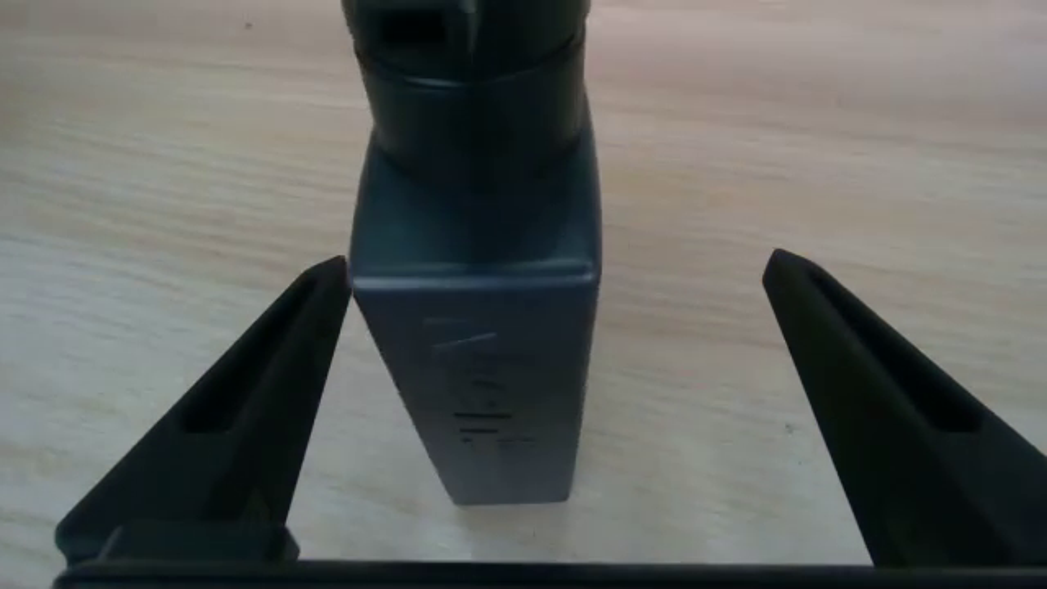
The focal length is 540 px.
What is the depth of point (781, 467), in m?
0.155
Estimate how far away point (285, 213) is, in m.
0.228
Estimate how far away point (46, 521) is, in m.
0.153
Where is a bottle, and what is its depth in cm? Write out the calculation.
Pixel: (475, 247)
Endpoints: (350, 254), (598, 248)
Size in the image = √((598 - 350)² + (254 - 248)²) = 248 px
True size ≈ 3.4 cm
Depth = focal length · true size / size in the image = 540 · 3.4 / 248 = 7.4 cm
